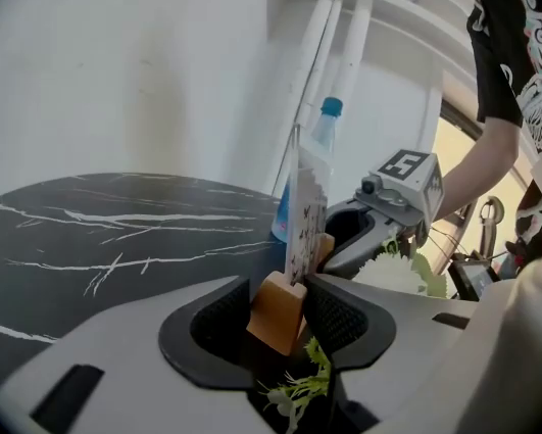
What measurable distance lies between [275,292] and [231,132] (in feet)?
2.11

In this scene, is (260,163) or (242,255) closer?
(242,255)

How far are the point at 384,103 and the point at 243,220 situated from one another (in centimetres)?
95.6

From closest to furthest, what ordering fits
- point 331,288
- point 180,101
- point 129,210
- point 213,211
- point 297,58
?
point 331,288 < point 129,210 < point 213,211 < point 180,101 < point 297,58

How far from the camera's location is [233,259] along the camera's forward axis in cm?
17.6

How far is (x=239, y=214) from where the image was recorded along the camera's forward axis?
0.938ft

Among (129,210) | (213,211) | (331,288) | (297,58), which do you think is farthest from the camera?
(297,58)

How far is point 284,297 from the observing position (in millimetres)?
87

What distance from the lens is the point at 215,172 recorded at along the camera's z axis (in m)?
0.62

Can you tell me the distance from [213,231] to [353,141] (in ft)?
2.67

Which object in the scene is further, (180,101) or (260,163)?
(260,163)

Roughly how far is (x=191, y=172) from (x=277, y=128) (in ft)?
1.26

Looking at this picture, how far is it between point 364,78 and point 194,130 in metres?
0.90

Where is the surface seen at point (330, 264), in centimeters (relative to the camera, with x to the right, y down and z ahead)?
(5.0, 4.2, 12.6)

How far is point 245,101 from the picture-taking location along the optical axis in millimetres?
522

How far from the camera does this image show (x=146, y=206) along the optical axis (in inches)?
8.05

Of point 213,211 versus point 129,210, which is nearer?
point 129,210

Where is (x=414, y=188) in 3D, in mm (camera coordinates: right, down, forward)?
(151, -26, 125)

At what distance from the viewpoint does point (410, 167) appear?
5.51 inches

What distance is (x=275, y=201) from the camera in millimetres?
428

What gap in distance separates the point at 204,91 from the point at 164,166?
30.7 centimetres

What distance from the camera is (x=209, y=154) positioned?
0.59 metres

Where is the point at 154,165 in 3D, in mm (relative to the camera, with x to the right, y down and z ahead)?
(-350, -146, 381)
